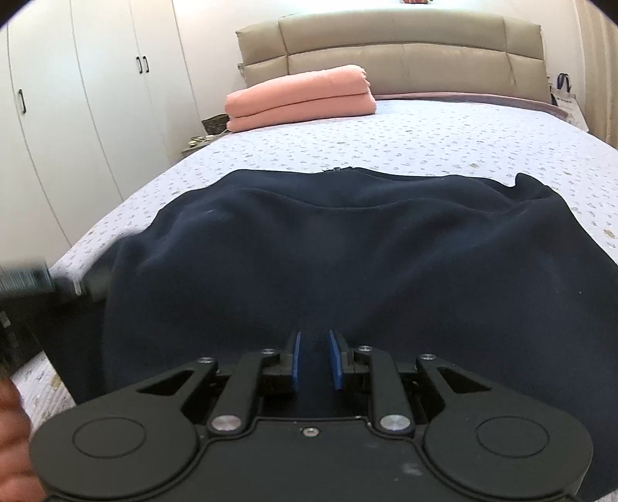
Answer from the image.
Q: Depth-wise, the padded headboard @ (390,50) or the folded pink blanket @ (301,99): which comes first? Answer in a sentence.
A: That would be the folded pink blanket.
Q: The bed @ (425,135) from the folded pink blanket @ (301,99), distance? Tell me briefly.
A: Looks like 56.3cm.
Q: distance from camera to the bed @ (425,135)? Answer in a sentence.
A: The bed @ (425,135) sits about 70.8cm away.
Q: Estimate the camera's range to pixel (511,82). Answer in a sentence.
A: It's about 109.4cm away.
Q: What's the z-distance of pixel (289,85) from the camera? Tell me briefly.
A: 99.6cm.
